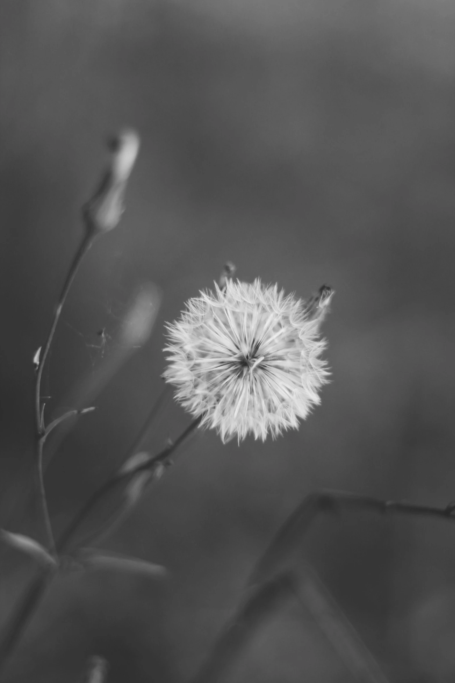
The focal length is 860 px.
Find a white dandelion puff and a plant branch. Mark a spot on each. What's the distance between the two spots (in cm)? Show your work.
White dandelion puff: pixel (247, 360), depth ≈ 13.6 cm
Plant branch: pixel (113, 483), depth ≈ 12.7 cm
Offset in the image plane ≈ 2.7 cm
Depth offset = 13.6 − 12.7 = 0.9 cm
Distance = √(offset in the image plane² + depth offset²) = √(2.7² + 0.9²) = 2.8 cm
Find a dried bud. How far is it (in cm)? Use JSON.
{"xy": [112, 184], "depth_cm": 11.1}
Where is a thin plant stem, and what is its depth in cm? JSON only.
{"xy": [37, 386], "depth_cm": 11.2}
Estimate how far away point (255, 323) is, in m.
0.137
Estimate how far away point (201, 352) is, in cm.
13.7
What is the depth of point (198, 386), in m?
0.131
